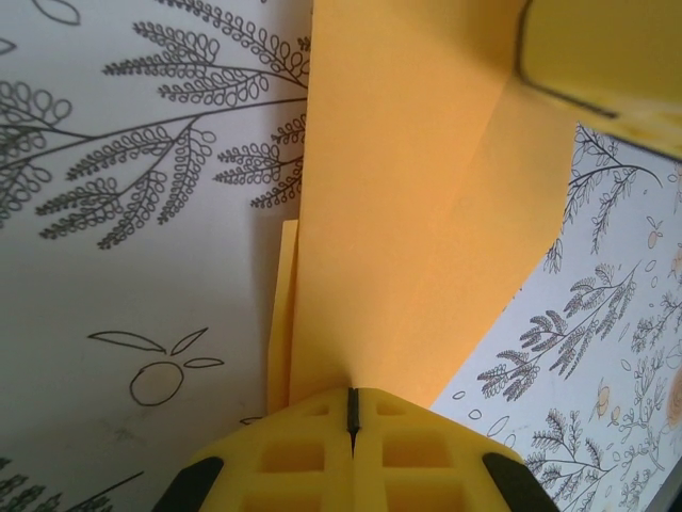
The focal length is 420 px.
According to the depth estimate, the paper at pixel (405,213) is 0.092m from the camera.
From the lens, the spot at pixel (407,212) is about 0.092m away.
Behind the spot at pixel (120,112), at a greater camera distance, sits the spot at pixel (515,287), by 0.065m.
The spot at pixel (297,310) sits 0.084m from the camera.
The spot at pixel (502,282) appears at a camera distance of 0.122m.
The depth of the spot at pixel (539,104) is 0.111m.
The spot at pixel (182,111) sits 0.068m from the camera.
